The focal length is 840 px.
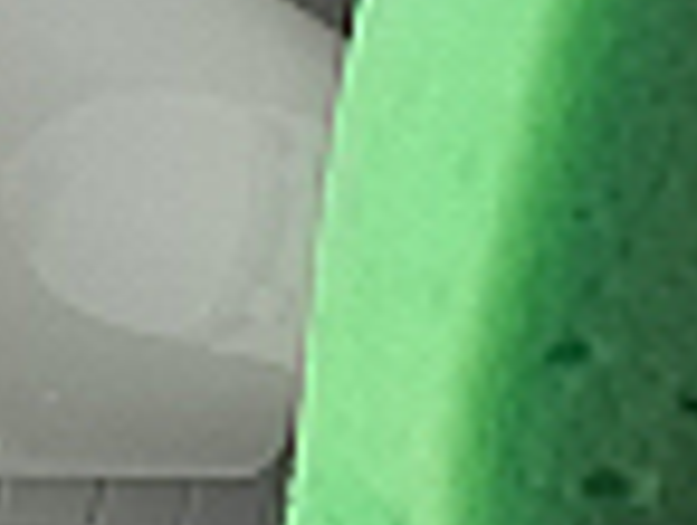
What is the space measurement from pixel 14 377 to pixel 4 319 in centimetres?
3.7

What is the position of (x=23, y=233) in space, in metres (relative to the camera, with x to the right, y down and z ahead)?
(-0.180, -0.016, 0.471)

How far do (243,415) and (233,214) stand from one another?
0.458 feet

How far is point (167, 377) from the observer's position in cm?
53.7

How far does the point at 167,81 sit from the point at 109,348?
166mm

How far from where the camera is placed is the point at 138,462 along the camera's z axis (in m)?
0.573

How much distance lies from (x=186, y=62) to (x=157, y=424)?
23.3 cm

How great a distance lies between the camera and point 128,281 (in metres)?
0.509

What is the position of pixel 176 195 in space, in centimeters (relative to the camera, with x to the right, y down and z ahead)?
(-10.5, -4.1, 51.7)

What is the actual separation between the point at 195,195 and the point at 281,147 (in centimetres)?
6.7

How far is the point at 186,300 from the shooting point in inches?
20.79

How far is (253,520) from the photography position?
80.0 cm

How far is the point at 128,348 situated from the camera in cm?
51.9

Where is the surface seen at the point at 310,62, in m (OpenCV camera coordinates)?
(-0.026, -0.138, 0.571)

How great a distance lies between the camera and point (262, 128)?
0.544m

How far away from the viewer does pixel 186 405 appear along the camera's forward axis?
1.810 ft

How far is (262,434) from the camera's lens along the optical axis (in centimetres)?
58.9

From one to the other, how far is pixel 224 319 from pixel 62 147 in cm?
14.6
